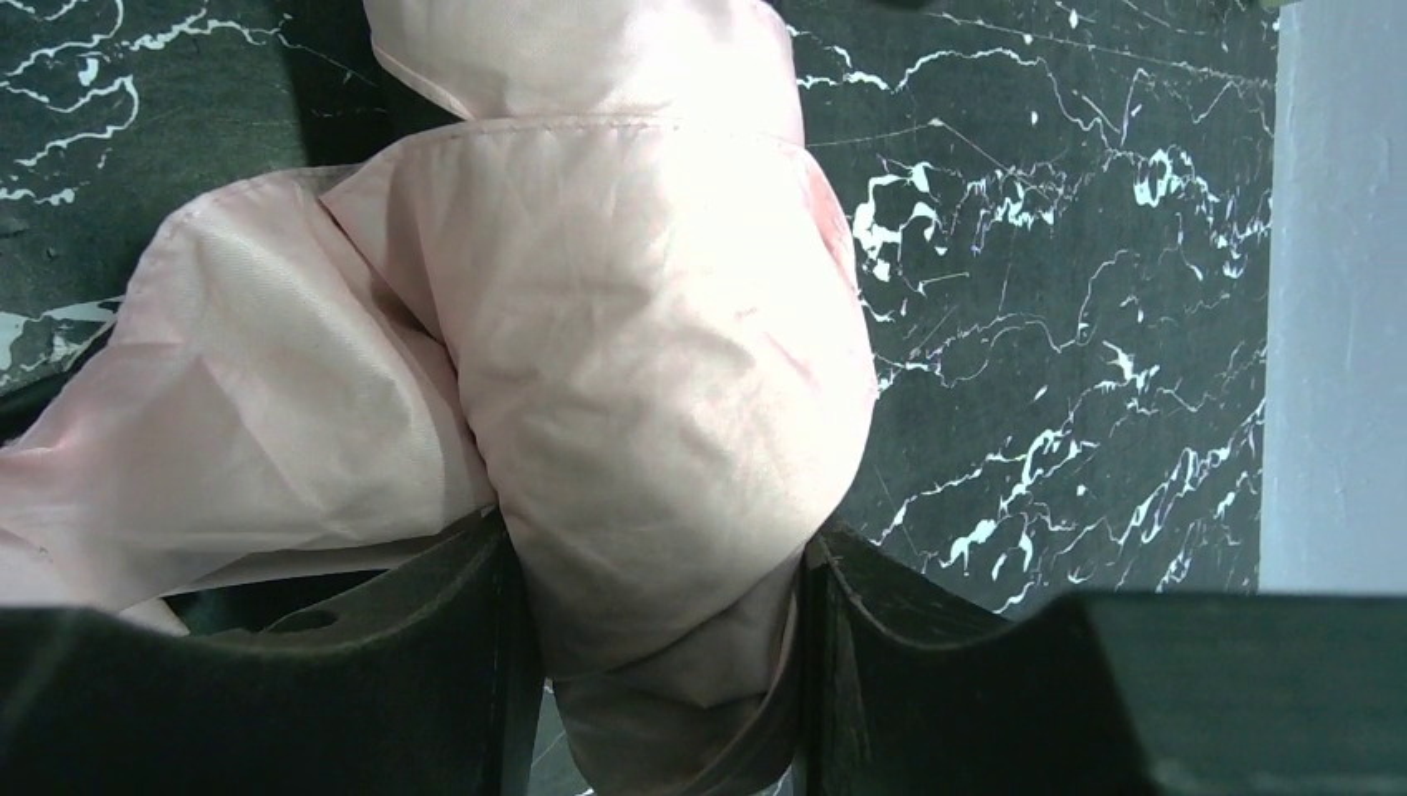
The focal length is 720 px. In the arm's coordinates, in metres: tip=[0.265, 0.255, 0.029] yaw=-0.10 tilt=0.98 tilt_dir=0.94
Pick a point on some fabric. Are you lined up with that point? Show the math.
Fabric: pixel (525, 319)
Where the gripper would land, going straight down: (618, 478)
Gap right in the picture ≈ -0.045 m
Gap up in the picture ≈ 0.033 m
Picture right, in the arm's axes = (cos(yaw), sin(yaw)) = (cos(-0.10), sin(-0.10)) = (0.995, -0.100)
Picture up, in the arm's axes = (-sin(yaw), cos(yaw)) = (0.100, 0.995)
Move = gap right × picture right + gap up × picture up = -0.045 × (0.995, -0.100) + 0.033 × (0.100, 0.995) = (-0.041, 0.037) m
Goal = tip + move = (0.265, 0.255) + (-0.041, 0.037) = (0.224, 0.292) m
Length of the move = √((-0.041)² + 0.037²) = 0.055 m
Lined up (within 0.02 m)? 0.055 ≥ 0.02, so no
